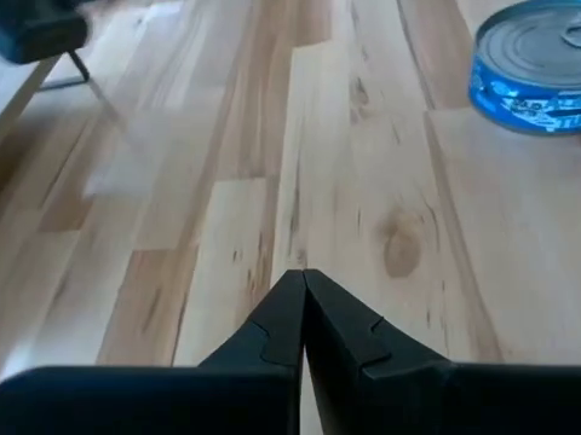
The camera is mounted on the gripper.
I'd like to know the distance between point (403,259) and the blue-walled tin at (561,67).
About 12.5 cm

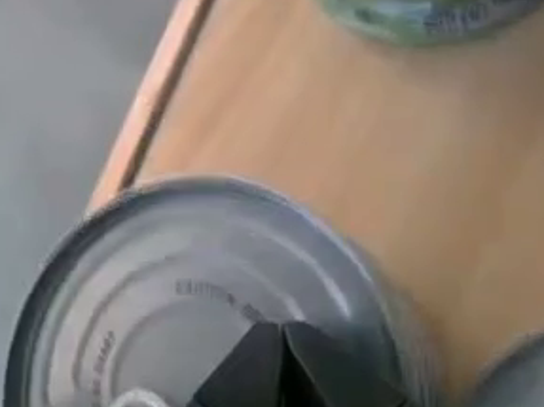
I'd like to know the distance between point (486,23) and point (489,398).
About 9.9 cm

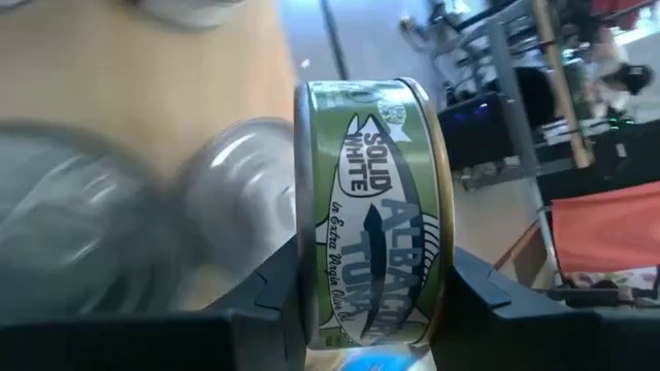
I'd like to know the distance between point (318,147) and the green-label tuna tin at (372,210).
About 1.9 cm

